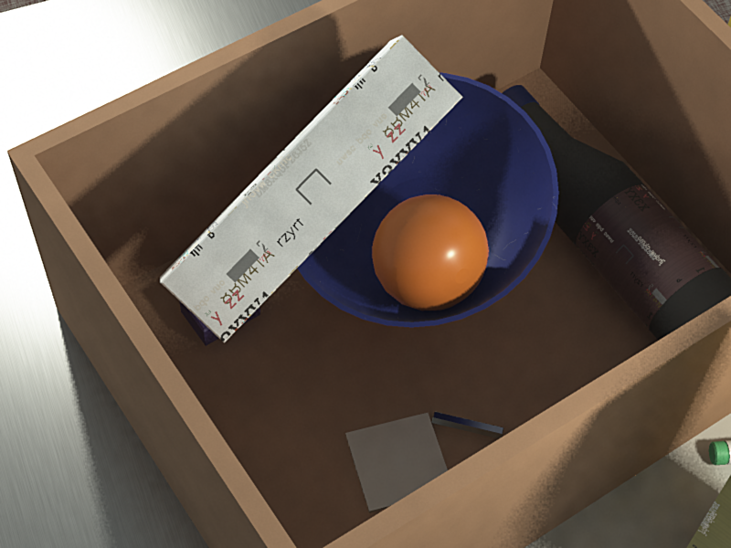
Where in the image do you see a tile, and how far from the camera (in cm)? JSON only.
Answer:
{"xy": [395, 459], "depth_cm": 86.9}

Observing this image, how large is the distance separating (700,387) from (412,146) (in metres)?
0.213

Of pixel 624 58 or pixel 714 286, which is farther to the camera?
pixel 624 58

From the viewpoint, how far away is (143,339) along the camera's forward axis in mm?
723

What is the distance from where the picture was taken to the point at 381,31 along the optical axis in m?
0.887

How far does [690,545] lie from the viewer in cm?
77.9

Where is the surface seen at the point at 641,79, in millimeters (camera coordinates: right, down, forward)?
(181, -128, 931)

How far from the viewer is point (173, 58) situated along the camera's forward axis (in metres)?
1.040

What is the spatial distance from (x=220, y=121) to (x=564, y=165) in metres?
0.231

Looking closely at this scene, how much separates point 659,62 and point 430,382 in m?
0.250

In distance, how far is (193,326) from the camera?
913 mm

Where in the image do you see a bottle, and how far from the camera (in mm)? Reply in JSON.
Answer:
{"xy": [628, 231], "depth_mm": 898}

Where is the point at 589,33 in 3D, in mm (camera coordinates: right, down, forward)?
(151, -163, 959)

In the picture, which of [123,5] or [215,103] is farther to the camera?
[123,5]

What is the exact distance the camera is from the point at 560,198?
927mm

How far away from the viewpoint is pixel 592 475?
0.813 meters

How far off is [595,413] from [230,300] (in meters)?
0.207

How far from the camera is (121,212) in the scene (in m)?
0.870
